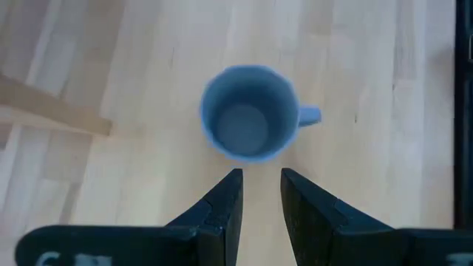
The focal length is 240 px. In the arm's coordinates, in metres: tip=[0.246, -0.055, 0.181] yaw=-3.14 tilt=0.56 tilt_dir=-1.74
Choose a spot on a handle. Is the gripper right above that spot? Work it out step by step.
Handle: pixel (311, 114)
Going straight down, the gripper lands at: (231, 182)
Gap right in the picture ≈ 0.073 m
Gap up in the picture ≈ 0.065 m
Picture right, in the arm's axes = (cos(yaw), sin(yaw)) = (cos(-3.14), sin(-3.14)) = (-1.000, -0.002)
Picture up, in the arm's axes = (-sin(yaw), cos(yaw)) = (0.002, -1.000)
Move = gap right × picture right + gap up × picture up = 0.073 × (-1.000, -0.002) + 0.065 × (0.002, -1.000) = (-0.073, -0.065) m
Target = tip + move = (0.246, -0.055) + (-0.073, -0.065) = (0.173, -0.120) m
Length of the move = √((-0.073)² + (-0.065)²) = 0.098 m
Lined up (within 0.02 m)? 0.098 ≥ 0.02, so no
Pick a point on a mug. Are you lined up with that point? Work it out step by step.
Mug: pixel (253, 117)
Going straight down, the gripper lands at: (231, 182)
Gap right in the picture ≈ 0.028 m
Gap up in the picture ≈ 0.083 m
Picture right, in the arm's axes = (cos(yaw), sin(yaw)) = (cos(-3.14), sin(-3.14)) = (-1.000, -0.002)
Picture up, in the arm's axes = (-sin(yaw), cos(yaw)) = (0.002, -1.000)
Move = gap right × picture right + gap up × picture up = 0.028 × (-1.000, -0.002) + 0.083 × (0.002, -1.000) = (-0.028, -0.083) m
Target = tip + move = (0.246, -0.055) + (-0.028, -0.083) = (0.218, -0.138) m
Length of the move = √((-0.028)² + (-0.083)²) = 0.088 m
Lined up (within 0.02 m)? 0.088 ≥ 0.02, so no
